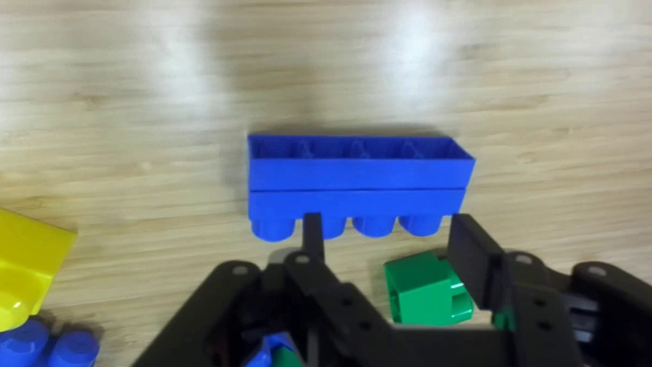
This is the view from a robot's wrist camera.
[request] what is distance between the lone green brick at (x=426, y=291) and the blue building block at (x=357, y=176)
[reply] 12.8 centimetres
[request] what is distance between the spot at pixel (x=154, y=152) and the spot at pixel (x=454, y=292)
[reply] 23.1 centimetres
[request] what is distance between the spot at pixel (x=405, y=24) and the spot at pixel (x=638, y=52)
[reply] 15.5 centimetres
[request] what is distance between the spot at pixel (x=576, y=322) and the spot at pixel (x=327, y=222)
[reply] 13.1 centimetres
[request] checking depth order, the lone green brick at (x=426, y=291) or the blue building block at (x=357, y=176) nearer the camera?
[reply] the blue building block
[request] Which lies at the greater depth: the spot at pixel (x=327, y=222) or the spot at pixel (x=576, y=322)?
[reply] the spot at pixel (x=327, y=222)
